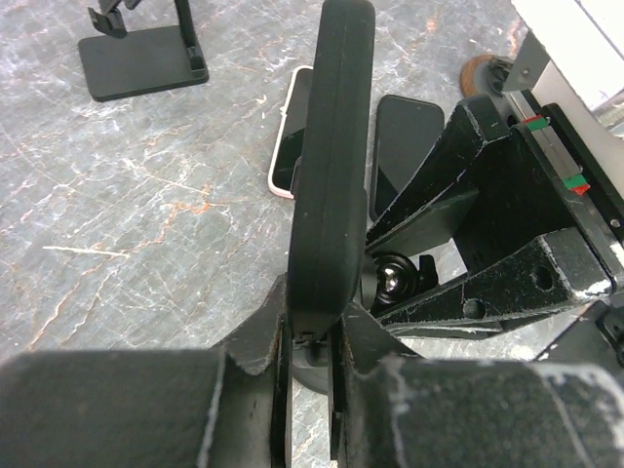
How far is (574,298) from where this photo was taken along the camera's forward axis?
10.7 cm

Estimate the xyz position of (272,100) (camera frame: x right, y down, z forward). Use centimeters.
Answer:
(-4.7, -14.2, 40.1)

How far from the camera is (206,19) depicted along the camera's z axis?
0.42m

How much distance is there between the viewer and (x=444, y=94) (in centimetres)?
44.4

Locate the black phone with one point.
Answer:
(402, 141)

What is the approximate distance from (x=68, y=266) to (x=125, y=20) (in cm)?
26.5

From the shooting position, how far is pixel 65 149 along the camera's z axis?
348 mm

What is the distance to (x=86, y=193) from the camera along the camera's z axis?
13.41 inches

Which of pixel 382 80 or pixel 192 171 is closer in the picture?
pixel 192 171

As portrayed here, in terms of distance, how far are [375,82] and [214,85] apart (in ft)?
0.58

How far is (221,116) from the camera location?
38.6 cm

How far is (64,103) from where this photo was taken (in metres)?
0.36

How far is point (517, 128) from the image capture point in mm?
125

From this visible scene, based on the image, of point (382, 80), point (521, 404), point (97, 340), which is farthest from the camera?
point (382, 80)

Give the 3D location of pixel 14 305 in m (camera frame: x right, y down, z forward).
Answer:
(-0.245, 0.057, 0.305)

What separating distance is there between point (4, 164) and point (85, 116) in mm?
80

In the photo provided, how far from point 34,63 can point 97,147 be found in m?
0.11

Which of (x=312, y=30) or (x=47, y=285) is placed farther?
(x=312, y=30)
